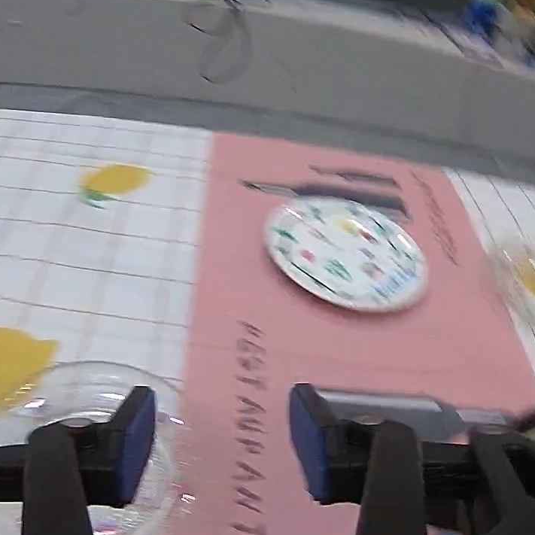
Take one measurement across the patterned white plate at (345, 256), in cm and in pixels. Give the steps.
Actual size: about 14.8 cm
Opposite edges: (264, 227), (426, 281)
Size in pixels = sqrt((426 - 264)^2 + (281 - 227)^2) = 171 px
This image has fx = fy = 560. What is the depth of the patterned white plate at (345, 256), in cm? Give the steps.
Distance = focal length * actual size / size in pixels = 560 * 14.8 / 171 = 48.5 cm
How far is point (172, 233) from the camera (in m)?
0.472
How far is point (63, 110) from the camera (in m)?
1.413
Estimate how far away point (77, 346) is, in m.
0.368
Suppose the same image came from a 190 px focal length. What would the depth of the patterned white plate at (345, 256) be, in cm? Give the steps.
Distance = focal length * actual size / size in pixels = 190 * 14.8 / 171 = 16.4 cm
